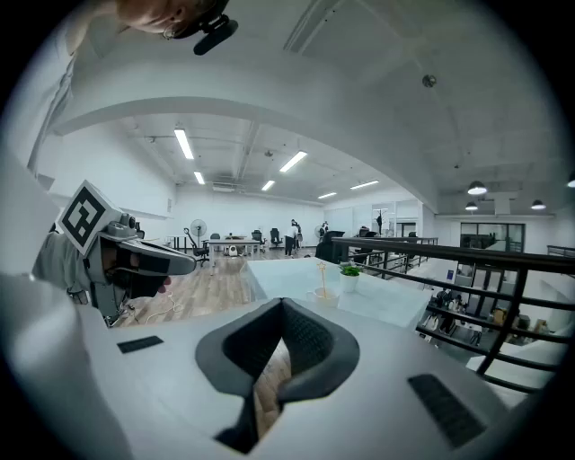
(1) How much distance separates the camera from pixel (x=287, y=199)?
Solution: 6.54 metres
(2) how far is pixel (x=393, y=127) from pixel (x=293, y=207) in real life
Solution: 5.11 metres
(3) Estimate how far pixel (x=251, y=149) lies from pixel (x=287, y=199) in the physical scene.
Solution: 3.33 metres
